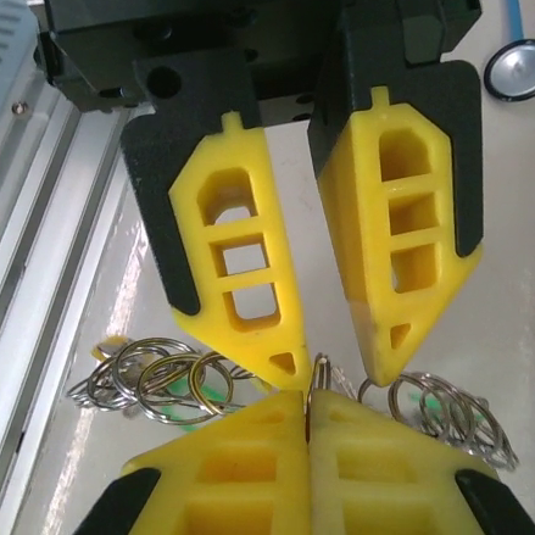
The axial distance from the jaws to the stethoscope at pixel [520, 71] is 260 mm.
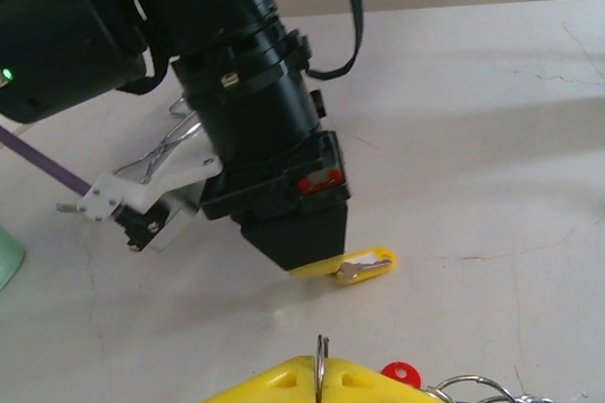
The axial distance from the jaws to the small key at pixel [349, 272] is 172 mm.
